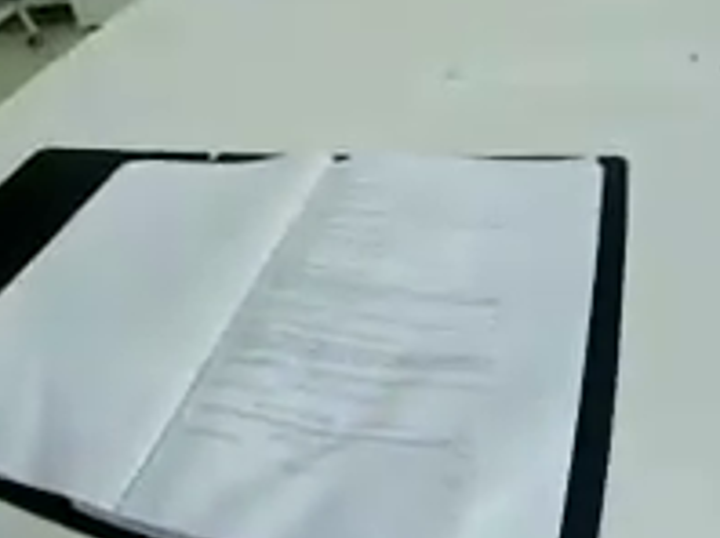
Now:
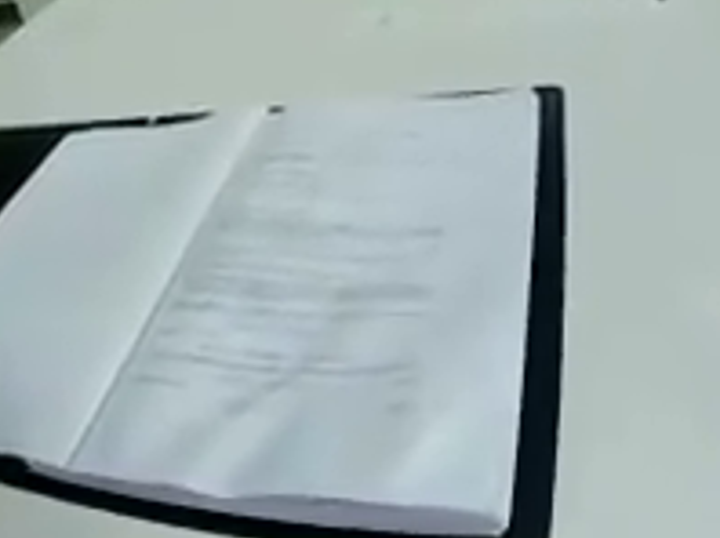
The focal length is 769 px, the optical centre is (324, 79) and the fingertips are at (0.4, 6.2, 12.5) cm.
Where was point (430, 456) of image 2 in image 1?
[479, 531]
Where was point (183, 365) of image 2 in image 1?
[237, 420]
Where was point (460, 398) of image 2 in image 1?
[510, 475]
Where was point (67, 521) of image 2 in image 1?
out of view
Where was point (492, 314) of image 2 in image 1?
[546, 392]
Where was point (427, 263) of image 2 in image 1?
[485, 334]
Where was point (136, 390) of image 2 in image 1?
[188, 441]
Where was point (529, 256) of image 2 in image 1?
[585, 334]
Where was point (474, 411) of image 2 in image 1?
[523, 489]
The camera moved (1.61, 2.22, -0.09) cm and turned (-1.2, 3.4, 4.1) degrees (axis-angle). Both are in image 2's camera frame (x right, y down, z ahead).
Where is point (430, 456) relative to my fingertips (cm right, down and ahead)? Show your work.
Same point in image 1: (479, 531)
Lens distortion: too large to triangulate
Depth by eye ≈ 25.7 cm
Right of the camera ≈ 3.9 cm
Down from the camera ≈ 13.9 cm
Offset = (right, down, depth) - fingertips = (3.9, 13.9, 25.7) - (0.4, 6.2, 12.5) = (3.5, 7.7, 13.2) cm
Would the fingertips close on that exact spot? no
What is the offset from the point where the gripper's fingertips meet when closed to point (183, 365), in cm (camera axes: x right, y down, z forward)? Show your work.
Same point in image 1: (237, 420)
Lens distortion: too large to triangulate
Depth by eye ≈ 33.5 cm
Right of the camera ≈ -6.5 cm
Down from the camera ≈ 13.3 cm
Offset = (right, down, depth) - fingertips = (-6.5, 13.3, 33.5) - (0.4, 6.2, 12.5) = (-6.9, 7.1, 21.0) cm
Would the fingertips close on that exact spot? no
